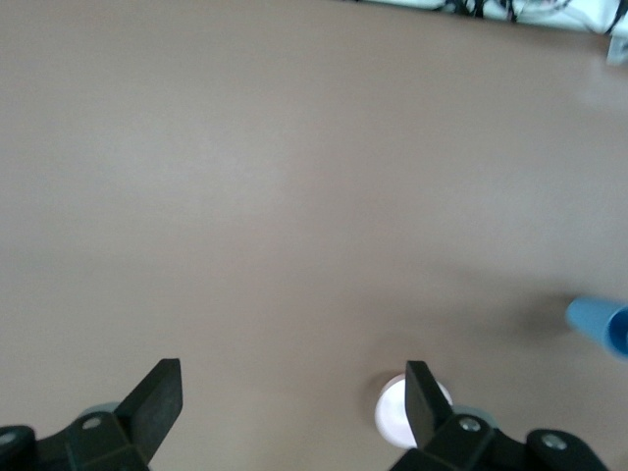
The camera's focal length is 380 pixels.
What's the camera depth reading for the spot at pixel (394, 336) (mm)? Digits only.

655

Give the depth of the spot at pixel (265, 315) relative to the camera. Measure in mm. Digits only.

655

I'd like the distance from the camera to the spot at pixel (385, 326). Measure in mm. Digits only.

654

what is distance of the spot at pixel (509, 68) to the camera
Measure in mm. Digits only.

620

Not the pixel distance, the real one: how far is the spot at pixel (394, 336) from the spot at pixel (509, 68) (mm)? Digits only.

485

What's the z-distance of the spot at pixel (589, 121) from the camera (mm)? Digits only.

625

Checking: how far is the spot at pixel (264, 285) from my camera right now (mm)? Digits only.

652

